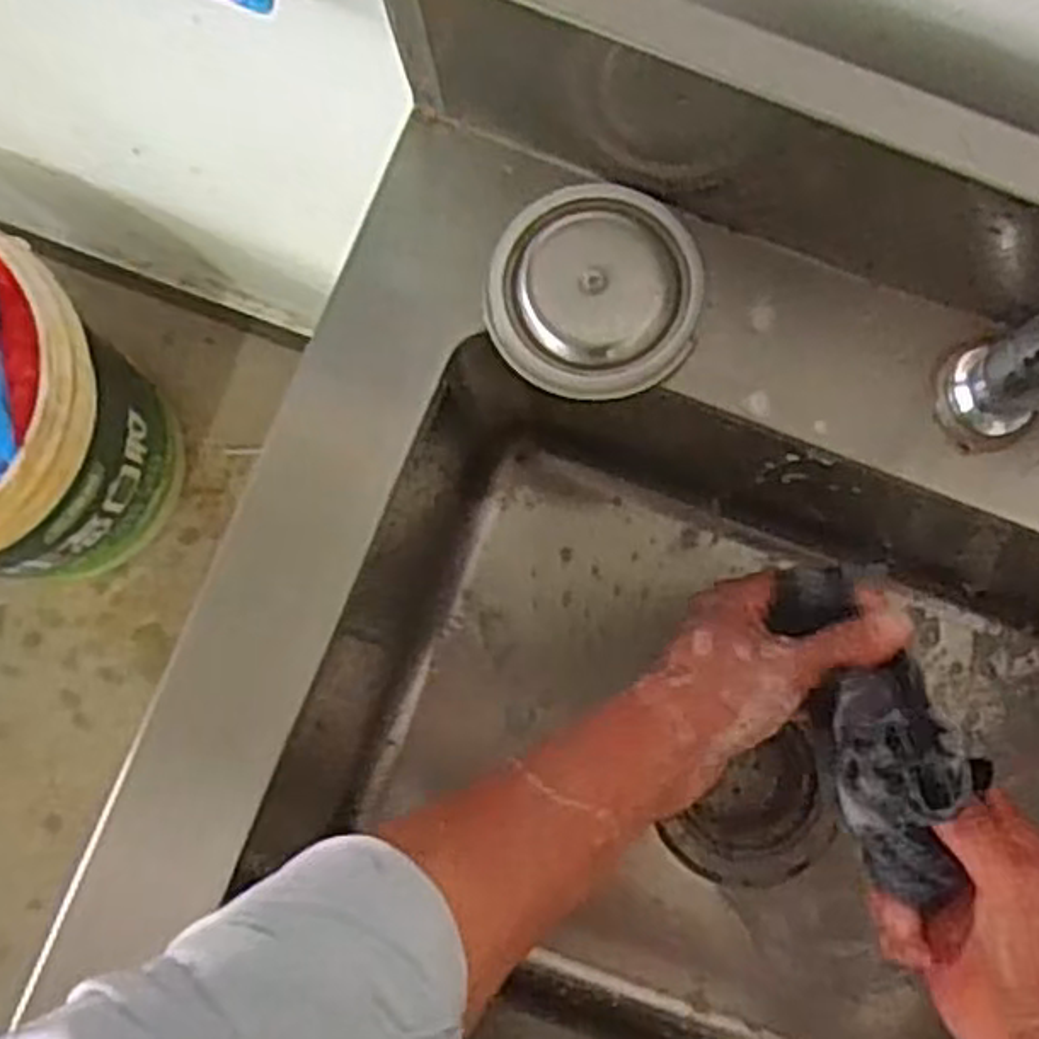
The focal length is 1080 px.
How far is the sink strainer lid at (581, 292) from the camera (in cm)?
41.7
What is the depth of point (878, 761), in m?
0.41
